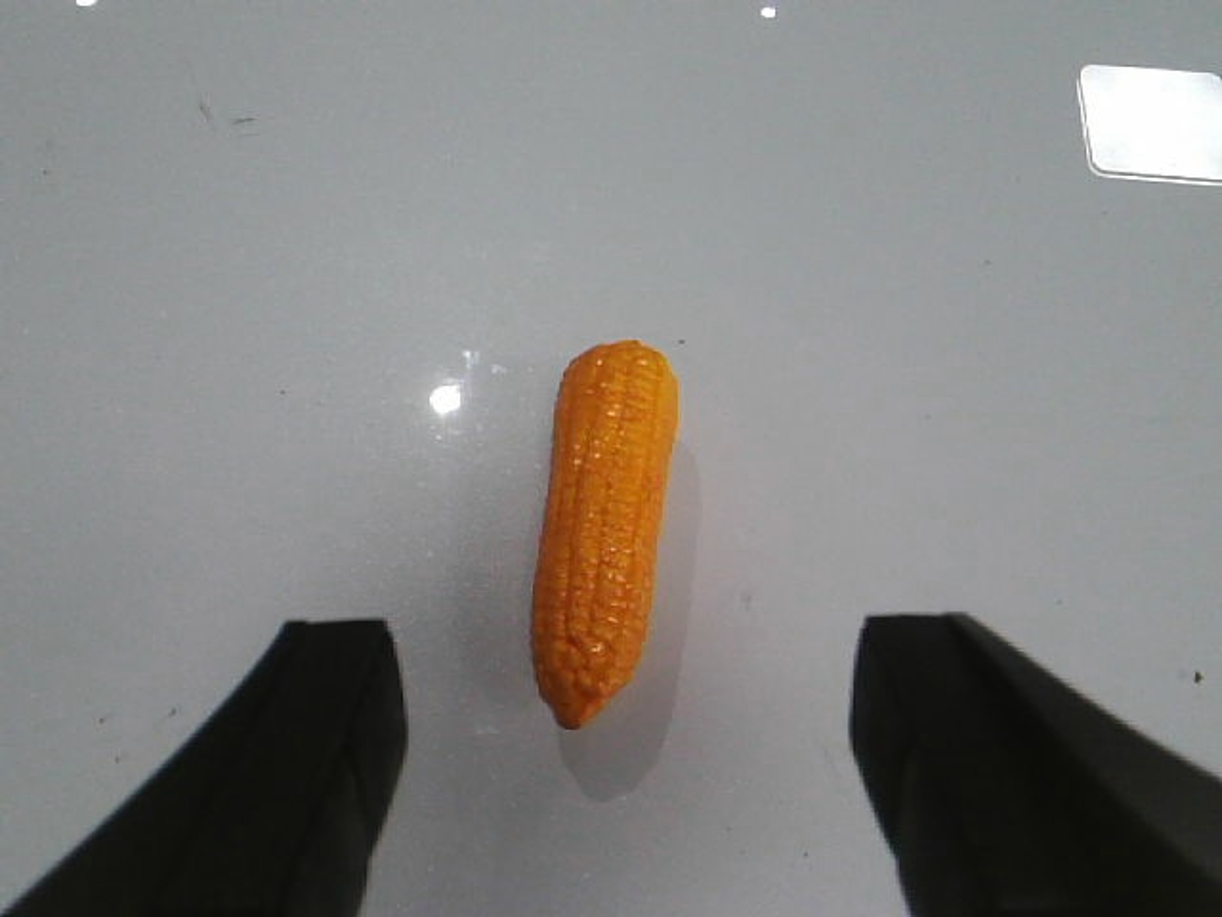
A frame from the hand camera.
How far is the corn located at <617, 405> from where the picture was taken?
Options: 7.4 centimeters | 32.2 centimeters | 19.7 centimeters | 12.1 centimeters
32.2 centimeters
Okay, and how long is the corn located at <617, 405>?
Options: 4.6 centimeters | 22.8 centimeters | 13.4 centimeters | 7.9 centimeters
13.4 centimeters
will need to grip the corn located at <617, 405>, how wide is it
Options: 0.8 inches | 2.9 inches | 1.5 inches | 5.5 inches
1.5 inches
